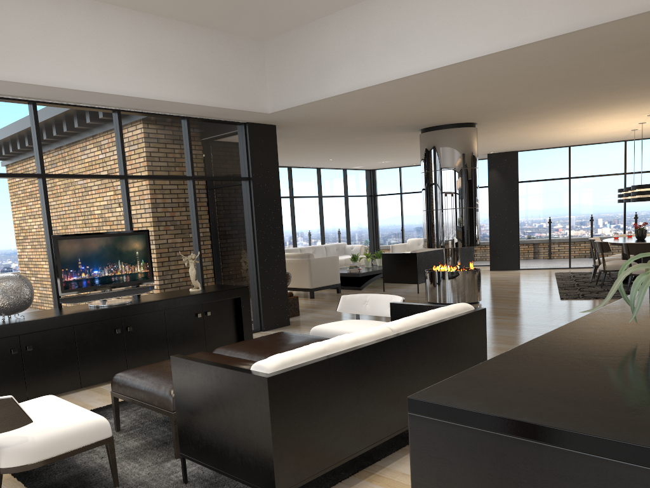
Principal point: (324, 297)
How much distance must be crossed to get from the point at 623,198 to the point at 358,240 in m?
6.63

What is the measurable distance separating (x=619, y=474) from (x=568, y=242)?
13039mm

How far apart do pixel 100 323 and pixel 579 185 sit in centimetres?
1097

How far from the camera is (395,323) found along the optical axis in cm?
333

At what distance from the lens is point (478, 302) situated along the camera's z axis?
8806 millimetres

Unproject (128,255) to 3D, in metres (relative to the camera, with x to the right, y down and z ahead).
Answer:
(-1.99, -0.43, 5.68)

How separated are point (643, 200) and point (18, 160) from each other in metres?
8.55

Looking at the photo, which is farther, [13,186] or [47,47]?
[13,186]

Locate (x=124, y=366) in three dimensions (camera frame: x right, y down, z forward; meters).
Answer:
(-1.96, 0.68, 5.48)

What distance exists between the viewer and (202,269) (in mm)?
6847

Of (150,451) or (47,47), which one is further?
(47,47)

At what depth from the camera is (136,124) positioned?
6.19 metres

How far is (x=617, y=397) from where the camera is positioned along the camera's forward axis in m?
1.03

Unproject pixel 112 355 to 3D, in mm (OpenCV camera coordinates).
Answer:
(-2042, 555, 5388)

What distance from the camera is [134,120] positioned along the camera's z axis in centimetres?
617

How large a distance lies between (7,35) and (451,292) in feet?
21.3

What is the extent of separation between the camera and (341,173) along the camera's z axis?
14.5 metres

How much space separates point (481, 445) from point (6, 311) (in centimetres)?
480

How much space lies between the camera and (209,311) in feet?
20.2

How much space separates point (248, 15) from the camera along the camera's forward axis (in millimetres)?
6017

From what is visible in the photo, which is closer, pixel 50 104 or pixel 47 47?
pixel 47 47

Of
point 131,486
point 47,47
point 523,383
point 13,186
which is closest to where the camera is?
point 523,383

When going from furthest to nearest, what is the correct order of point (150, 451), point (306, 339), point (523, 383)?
point (306, 339) > point (150, 451) > point (523, 383)
